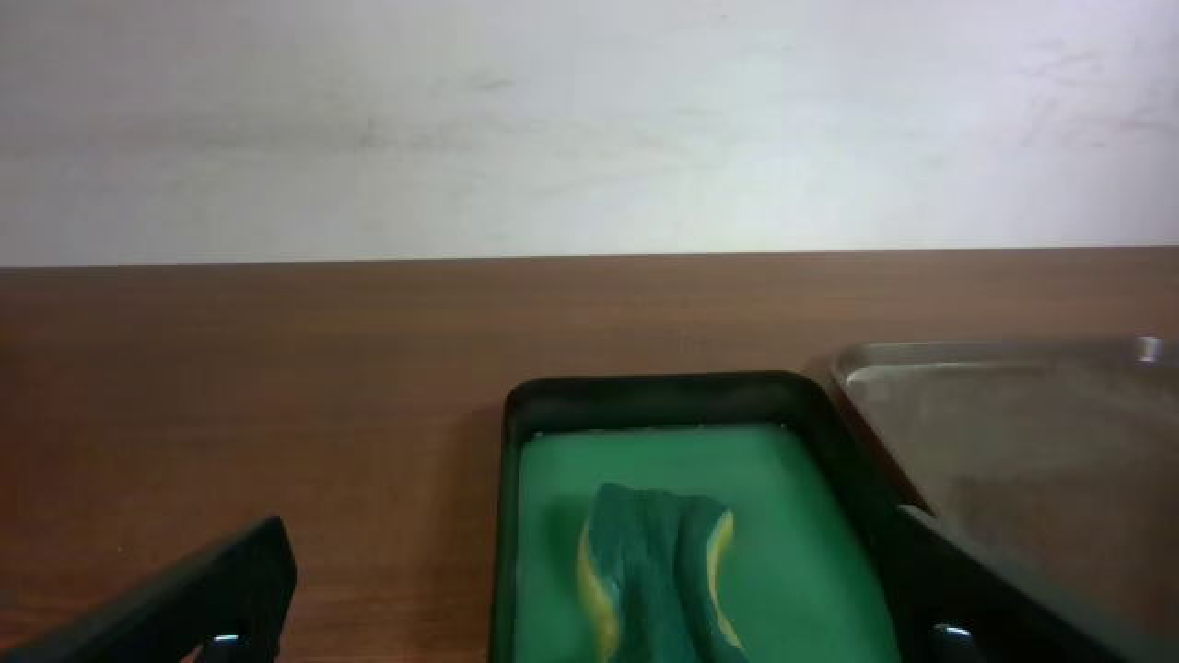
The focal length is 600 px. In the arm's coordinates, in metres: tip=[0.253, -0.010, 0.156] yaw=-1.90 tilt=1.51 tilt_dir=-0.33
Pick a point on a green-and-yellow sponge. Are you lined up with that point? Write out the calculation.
Green-and-yellow sponge: pixel (656, 535)
Going straight down, the gripper lands: below the picture
Gap right in the picture: about 0.032 m
Gap up in the picture: about 0.123 m
Picture right, in the arm's axes = (cos(yaw), sin(yaw)) = (cos(-1.90), sin(-1.90)) = (-0.323, -0.946)
Picture up, in the arm's axes = (-sin(yaw), cos(yaw)) = (0.946, -0.323)
Move = gap right * picture right + gap up * picture up = 0.032 * (-0.323, -0.946) + 0.123 * (0.946, -0.323) = (0.106, -0.070) m
New position = tip + move = (0.253, -0.010) + (0.106, -0.070) = (0.359, -0.080) m
Distance to move = sqrt(0.106^2 + (-0.070)^2) = 0.127 m
Lined up (within 0.02 m)? 0.127 >= 0.02, so no
